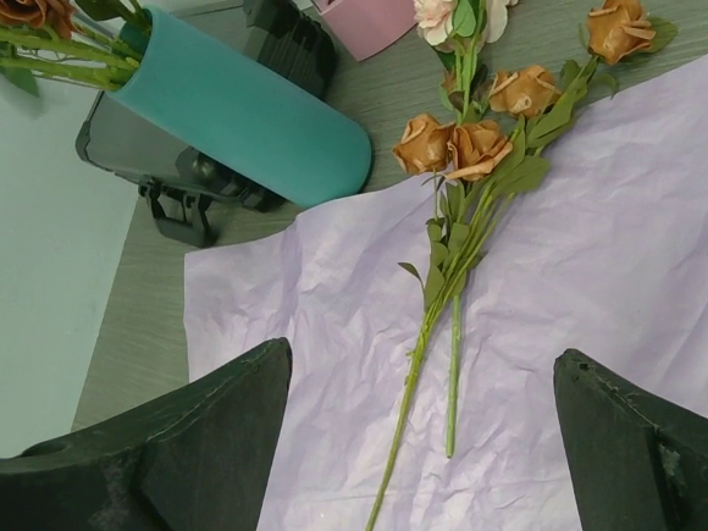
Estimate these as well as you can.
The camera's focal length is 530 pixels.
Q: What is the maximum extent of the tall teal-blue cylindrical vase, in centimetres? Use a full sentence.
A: The real-world length of the tall teal-blue cylindrical vase comes to approximately 20.4 centimeters.
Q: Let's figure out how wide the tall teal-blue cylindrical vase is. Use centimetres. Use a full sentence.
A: Edge to edge, the tall teal-blue cylindrical vase spans 8.6 centimeters.
